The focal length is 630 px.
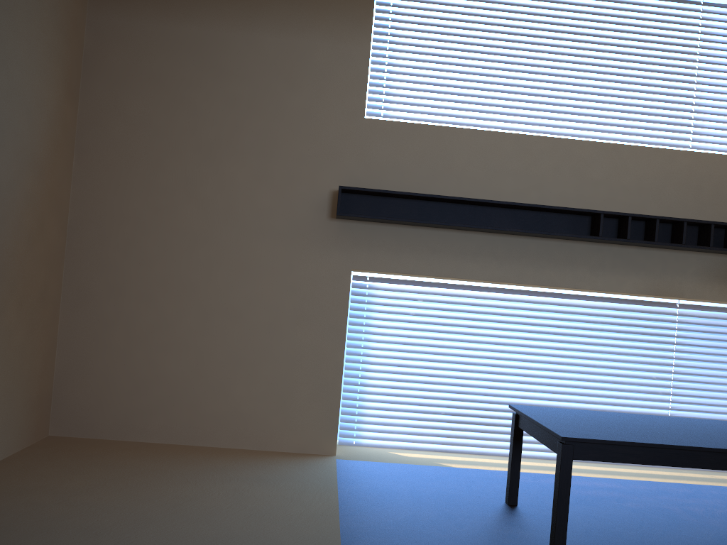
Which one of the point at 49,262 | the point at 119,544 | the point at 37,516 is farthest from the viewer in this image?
the point at 49,262

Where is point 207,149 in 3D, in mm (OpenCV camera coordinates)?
(-1151, -1032, 4648)

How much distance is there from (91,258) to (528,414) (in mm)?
3232

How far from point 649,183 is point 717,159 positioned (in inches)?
22.5

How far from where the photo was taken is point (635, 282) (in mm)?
4831

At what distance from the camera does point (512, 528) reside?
11.4 feet

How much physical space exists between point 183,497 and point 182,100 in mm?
2809

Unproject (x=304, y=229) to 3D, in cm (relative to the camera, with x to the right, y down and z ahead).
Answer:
(-44, -44, 469)

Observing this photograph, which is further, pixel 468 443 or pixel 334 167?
pixel 468 443

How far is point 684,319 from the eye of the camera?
5.23 m

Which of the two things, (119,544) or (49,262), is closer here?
(119,544)

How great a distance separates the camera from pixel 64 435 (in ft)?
15.0

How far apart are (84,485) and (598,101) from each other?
4690 mm

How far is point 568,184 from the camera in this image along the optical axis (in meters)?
4.81

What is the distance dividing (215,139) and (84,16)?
1.28 metres

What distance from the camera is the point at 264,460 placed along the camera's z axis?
439cm

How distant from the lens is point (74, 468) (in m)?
3.87

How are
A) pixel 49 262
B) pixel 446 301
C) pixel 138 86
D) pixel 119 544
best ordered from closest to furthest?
pixel 119 544, pixel 49 262, pixel 138 86, pixel 446 301

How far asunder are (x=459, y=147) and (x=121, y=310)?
110 inches

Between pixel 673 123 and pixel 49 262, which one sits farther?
pixel 673 123

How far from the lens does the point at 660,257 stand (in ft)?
15.9

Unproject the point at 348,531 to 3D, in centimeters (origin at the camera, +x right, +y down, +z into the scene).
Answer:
(-7, 124, 322)

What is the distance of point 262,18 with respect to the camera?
468 cm
